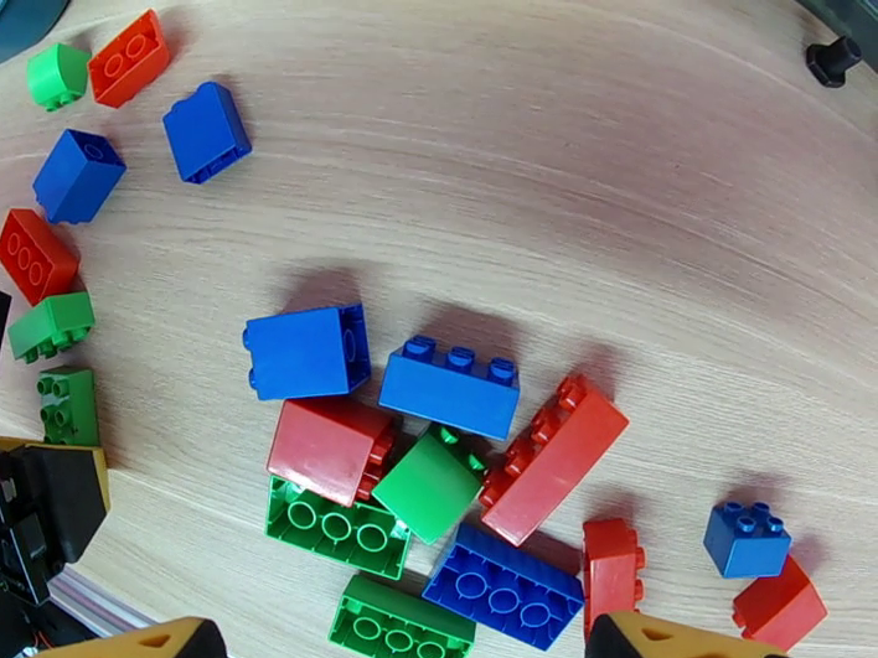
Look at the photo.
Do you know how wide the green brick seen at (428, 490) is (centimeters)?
About 3.8 centimeters
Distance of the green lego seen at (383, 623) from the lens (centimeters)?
About 22.3 centimeters
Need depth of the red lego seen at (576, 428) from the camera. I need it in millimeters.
About 175 millimeters
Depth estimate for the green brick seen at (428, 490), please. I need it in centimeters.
About 19.4 centimeters
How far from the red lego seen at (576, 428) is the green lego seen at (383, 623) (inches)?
About 5.0 inches
